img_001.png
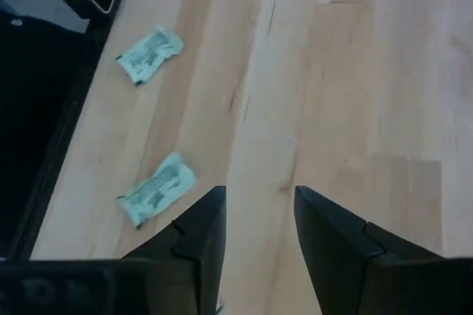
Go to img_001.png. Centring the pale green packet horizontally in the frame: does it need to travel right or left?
Right

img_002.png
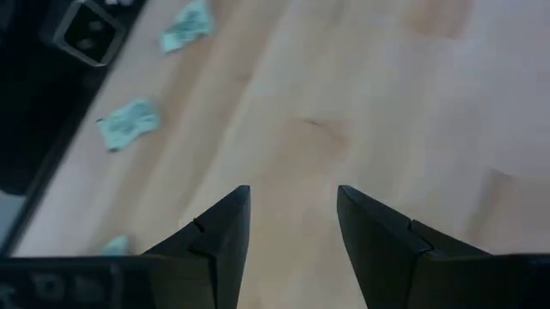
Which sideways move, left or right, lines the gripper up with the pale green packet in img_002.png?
Left

